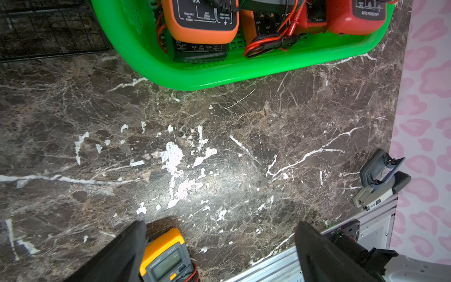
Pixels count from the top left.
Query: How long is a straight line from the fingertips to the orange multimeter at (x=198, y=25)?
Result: 16.5 cm.
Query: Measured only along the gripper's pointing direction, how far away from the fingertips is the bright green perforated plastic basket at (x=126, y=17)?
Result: 10.1 cm.
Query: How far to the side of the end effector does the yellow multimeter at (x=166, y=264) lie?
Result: Left: 8.0 cm.
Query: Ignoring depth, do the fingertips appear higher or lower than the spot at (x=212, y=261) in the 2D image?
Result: Higher.
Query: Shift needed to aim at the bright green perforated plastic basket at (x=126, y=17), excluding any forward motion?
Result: Left: 8.0 cm, up: 11.5 cm.
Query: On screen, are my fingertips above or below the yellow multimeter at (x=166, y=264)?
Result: Above.
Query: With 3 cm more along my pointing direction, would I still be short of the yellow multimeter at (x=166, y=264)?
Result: Yes.
